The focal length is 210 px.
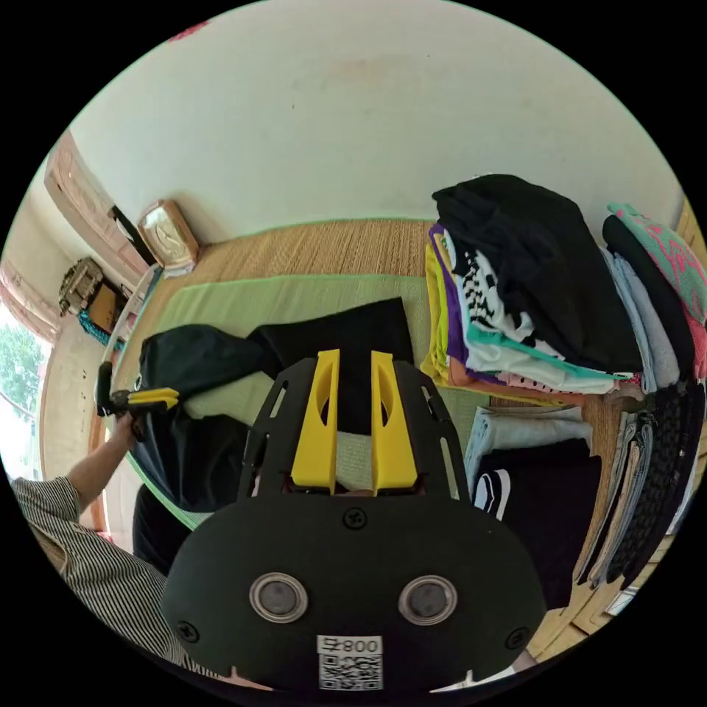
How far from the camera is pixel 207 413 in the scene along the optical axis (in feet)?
1.351

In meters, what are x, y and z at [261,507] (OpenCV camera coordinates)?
(-0.026, 0.040, 0.045)

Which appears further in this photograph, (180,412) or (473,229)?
(180,412)

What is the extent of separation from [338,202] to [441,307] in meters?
0.450

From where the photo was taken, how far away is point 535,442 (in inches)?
9.18

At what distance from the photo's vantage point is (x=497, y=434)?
0.245 metres

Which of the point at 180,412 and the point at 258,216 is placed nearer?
the point at 180,412

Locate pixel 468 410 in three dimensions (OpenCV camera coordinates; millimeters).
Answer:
(193, 87, 322)

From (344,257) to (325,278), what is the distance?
82mm

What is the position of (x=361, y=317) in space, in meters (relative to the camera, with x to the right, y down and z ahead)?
(0.009, -0.090, 0.424)

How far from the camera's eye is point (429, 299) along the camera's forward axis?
1.325 feet

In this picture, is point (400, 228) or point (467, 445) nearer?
point (467, 445)

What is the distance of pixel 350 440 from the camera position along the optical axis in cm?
33.8

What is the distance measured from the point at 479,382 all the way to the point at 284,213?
28.91 inches

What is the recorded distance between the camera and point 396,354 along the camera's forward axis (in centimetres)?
37.4

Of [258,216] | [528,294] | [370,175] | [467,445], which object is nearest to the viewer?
[528,294]

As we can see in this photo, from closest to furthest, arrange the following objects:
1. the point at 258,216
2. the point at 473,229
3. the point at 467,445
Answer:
the point at 473,229, the point at 467,445, the point at 258,216

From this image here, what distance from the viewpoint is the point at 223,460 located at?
0.349m

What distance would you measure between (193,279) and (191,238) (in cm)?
19.4

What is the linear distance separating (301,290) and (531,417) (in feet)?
1.796

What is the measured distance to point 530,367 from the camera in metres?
0.180

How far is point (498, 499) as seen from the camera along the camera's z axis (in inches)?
6.38

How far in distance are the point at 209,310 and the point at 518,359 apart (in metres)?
0.750
